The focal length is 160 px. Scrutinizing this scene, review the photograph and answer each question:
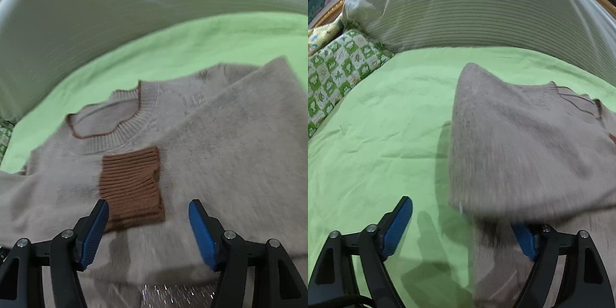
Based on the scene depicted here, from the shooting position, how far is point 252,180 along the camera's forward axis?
0.100 m

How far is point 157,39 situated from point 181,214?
0.281m

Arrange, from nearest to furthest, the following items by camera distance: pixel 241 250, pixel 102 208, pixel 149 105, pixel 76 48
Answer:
pixel 241 250 → pixel 102 208 → pixel 149 105 → pixel 76 48

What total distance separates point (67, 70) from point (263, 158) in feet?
1.277

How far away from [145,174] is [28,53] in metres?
0.371

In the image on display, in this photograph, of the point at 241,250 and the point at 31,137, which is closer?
the point at 241,250

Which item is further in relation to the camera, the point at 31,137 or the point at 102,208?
the point at 31,137

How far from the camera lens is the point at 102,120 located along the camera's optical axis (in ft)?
0.696

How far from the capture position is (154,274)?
0.098m

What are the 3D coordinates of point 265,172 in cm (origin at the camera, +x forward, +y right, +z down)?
(9.6, 8.0, 1.2)

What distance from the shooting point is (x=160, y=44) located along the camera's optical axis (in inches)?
9.29

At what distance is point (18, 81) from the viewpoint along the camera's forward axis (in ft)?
0.908

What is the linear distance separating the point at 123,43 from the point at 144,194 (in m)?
0.289

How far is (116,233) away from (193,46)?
0.882 feet

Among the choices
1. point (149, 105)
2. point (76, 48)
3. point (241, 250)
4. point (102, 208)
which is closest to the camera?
point (241, 250)

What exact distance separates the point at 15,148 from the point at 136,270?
48.0 cm

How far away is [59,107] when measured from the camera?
1.004 feet

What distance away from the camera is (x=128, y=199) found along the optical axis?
0.444 feet

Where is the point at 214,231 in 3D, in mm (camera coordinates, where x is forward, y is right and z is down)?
(78, 34, 42)

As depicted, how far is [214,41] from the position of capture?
0.198 metres

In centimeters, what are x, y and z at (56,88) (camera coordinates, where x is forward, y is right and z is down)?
(32.8, -24.0, -16.5)

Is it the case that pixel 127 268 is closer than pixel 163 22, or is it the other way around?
pixel 127 268

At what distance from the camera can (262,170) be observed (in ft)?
0.323
